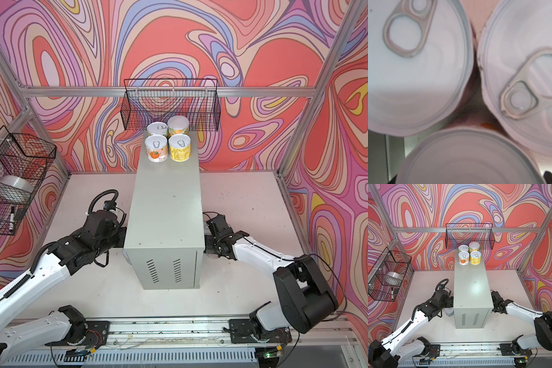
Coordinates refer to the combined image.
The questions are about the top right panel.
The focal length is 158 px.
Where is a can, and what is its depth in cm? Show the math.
Pixel: (464, 160)
Opposite edges: (399, 170), (539, 170)
Apparent size = 539 - 399 = 140 px
Actual size ≈ 5.8 cm
Depth = focal length * actual size / apparent size = 158 * 5.8 / 140 = 6.5 cm
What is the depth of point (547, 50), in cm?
6.6
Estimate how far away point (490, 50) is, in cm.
6.9
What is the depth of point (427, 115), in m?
0.076
